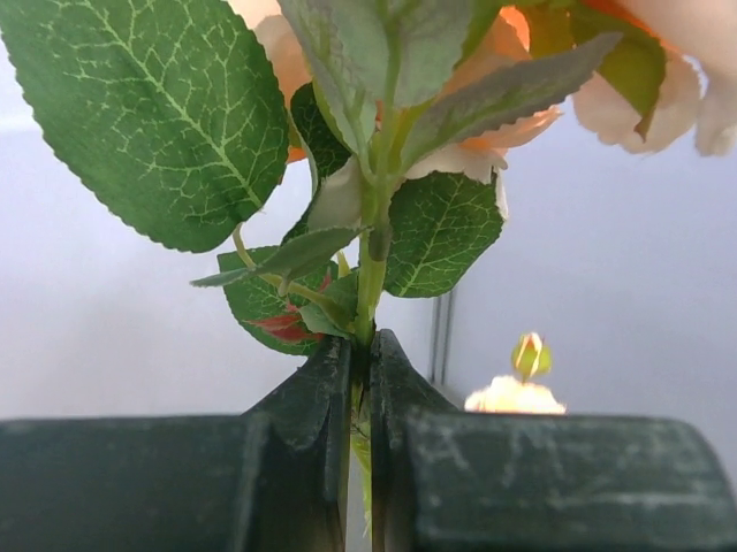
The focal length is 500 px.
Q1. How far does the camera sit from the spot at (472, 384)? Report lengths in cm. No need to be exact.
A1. Around 95 cm.

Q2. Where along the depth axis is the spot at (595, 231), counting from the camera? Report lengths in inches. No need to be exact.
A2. Maybe 27 in.

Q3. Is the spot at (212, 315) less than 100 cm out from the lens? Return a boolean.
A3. True

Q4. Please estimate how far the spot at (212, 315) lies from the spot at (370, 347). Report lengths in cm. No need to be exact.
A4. Just about 57 cm.

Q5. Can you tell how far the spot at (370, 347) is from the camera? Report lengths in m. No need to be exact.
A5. Estimated at 0.12 m.

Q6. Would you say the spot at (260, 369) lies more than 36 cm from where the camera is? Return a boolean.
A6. True

